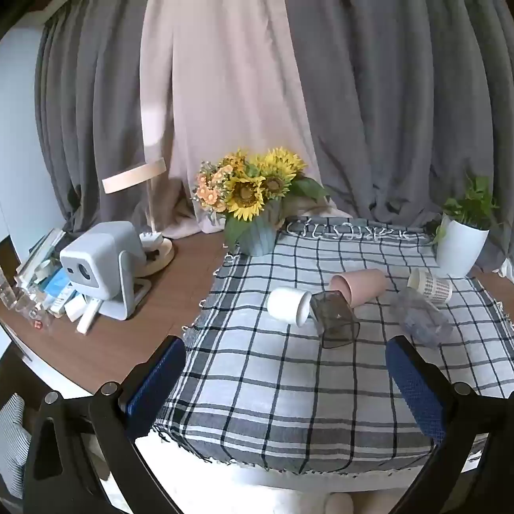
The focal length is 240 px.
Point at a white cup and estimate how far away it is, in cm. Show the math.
Position in the image: (288, 305)
Edges: (285, 322), (293, 288)
Span in the image = sqrt((293 - 285)**2 + (322 - 288)**2) = 35 px
Physical span ~ 6.1 cm
Depth = focal length * physical span / span in the image = 240 * 6.1 / 35 = 41.8 cm
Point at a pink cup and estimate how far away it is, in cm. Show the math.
Position in the image: (359, 285)
Edges: (355, 270), (361, 305)
Span in the image = sqrt((361 - 355)**2 + (305 - 270)**2) = 36 px
Physical span ~ 6.7 cm
Depth = focal length * physical span / span in the image = 240 * 6.7 / 36 = 44.7 cm
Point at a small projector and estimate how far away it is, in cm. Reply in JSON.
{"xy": [102, 265], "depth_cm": 37.2}
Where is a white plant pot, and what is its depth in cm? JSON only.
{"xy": [460, 247], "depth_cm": 49.4}
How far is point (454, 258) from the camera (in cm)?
52.4
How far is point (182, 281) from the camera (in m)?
0.572
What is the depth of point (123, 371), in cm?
35.0
